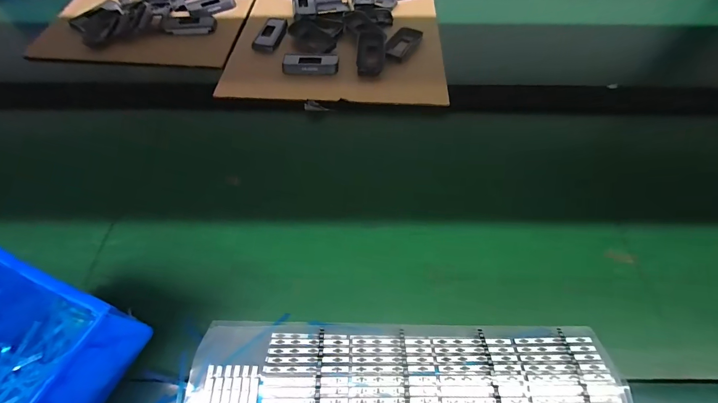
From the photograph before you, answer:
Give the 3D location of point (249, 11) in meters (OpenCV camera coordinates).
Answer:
(-0.179, -0.309, 0.512)

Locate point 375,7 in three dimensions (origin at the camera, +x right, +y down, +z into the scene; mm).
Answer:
(26, -313, 507)

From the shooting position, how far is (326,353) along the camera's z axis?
23.8 centimetres

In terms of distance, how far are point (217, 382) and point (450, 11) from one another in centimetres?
105.3

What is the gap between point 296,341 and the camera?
245 millimetres

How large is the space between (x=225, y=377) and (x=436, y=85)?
390 mm

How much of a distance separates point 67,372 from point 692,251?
516 mm

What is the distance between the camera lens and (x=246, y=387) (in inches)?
8.93

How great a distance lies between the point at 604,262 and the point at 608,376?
10.9 centimetres

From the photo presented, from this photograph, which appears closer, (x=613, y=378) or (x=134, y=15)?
(x=613, y=378)

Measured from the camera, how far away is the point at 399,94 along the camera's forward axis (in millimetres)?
407

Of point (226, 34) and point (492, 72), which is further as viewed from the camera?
point (492, 72)

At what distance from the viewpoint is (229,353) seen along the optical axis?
0.242 m

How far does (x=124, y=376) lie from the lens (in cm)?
23.1

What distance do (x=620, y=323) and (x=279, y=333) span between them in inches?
11.48

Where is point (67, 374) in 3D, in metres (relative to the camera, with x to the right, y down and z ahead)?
(-0.168, 0.100, 0.181)

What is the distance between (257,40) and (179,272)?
342mm

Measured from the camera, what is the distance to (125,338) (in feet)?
0.714

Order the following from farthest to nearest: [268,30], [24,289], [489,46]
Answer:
[489,46], [268,30], [24,289]

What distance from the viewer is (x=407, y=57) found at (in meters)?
0.445

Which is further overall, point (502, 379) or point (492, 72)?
point (492, 72)

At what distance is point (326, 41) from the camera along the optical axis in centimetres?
45.5

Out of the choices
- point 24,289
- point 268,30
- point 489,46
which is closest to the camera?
point 24,289
